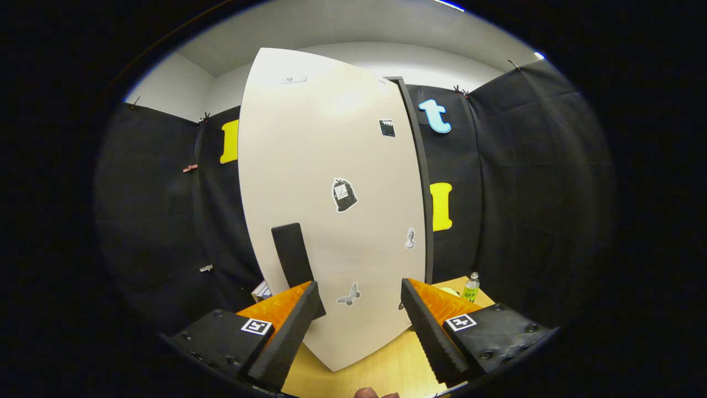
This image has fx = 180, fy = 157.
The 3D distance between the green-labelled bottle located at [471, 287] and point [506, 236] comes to 18.2 inches.
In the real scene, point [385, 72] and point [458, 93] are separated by 19.4 inches, point to point.
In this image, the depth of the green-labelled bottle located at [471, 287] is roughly 20.6 inches.
